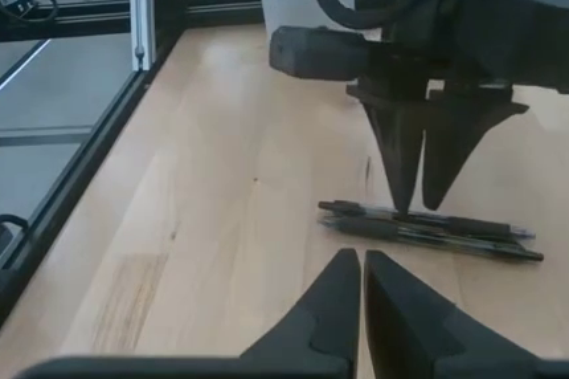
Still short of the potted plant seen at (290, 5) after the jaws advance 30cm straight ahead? Yes.
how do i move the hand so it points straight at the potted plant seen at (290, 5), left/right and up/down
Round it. 4cm to the left; 9cm up.
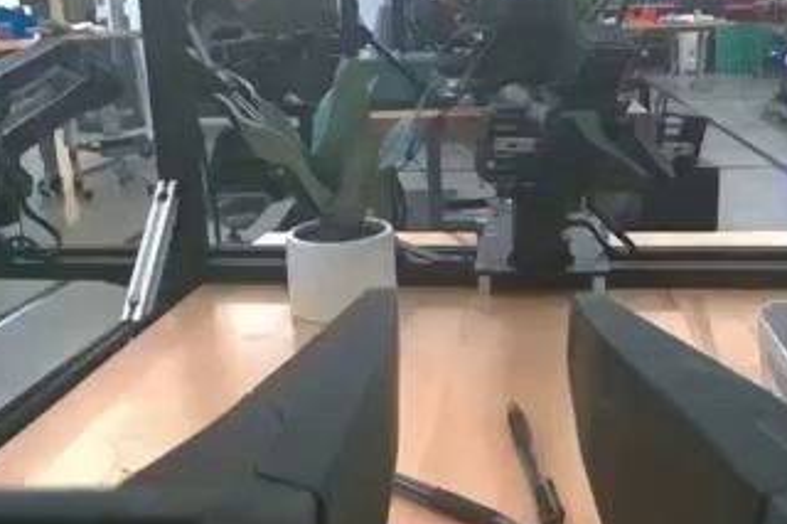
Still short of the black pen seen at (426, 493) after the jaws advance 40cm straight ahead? No.
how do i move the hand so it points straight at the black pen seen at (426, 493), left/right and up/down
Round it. 0cm to the left; 25cm down.
